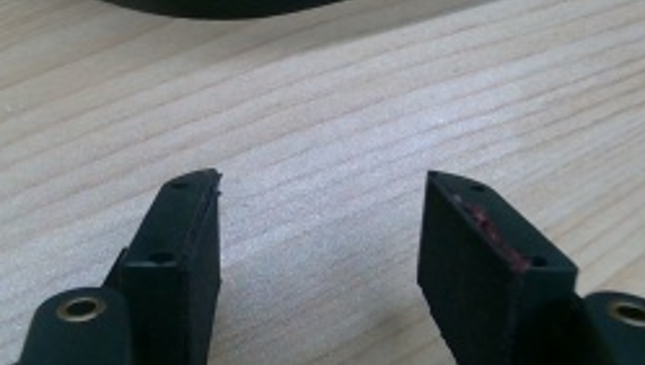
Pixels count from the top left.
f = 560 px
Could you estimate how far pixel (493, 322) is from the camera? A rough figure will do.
77mm
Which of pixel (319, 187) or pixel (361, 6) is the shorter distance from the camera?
pixel (319, 187)
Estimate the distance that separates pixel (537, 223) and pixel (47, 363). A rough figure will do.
108mm
